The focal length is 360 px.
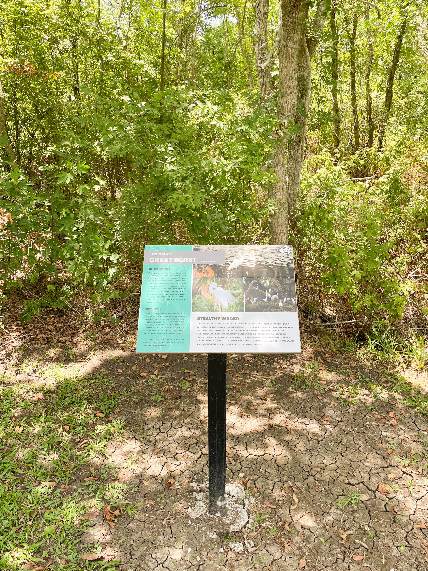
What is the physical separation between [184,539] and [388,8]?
10336 millimetres

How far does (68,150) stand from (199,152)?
153cm

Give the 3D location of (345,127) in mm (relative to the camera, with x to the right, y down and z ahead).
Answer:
(3629, -4366, 10031)

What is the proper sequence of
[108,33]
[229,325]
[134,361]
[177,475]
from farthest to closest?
1. [108,33]
2. [134,361]
3. [177,475]
4. [229,325]

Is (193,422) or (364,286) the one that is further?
(364,286)

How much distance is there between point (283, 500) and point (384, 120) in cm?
949

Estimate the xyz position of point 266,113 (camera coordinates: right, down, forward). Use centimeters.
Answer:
(49, -160, 338)

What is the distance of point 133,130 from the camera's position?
10.0ft

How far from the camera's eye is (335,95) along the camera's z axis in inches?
268

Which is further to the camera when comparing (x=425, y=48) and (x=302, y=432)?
(x=425, y=48)

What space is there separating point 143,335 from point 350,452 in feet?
6.54

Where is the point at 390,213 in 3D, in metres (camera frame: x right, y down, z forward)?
(2.10, -0.85, 4.30)

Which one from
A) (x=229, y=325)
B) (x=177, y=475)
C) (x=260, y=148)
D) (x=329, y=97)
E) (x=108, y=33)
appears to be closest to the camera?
(x=229, y=325)

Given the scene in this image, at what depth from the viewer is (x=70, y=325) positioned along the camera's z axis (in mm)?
4633

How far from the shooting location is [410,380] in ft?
12.1

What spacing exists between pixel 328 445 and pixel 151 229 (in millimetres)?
2544

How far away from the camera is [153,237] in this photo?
362 centimetres

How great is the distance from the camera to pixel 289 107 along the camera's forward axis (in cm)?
370

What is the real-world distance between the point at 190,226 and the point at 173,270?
1.29 meters

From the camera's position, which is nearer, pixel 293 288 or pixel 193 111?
pixel 293 288

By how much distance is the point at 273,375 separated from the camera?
3869mm

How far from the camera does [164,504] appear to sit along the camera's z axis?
244 centimetres

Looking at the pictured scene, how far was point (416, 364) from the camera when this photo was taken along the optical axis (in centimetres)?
384
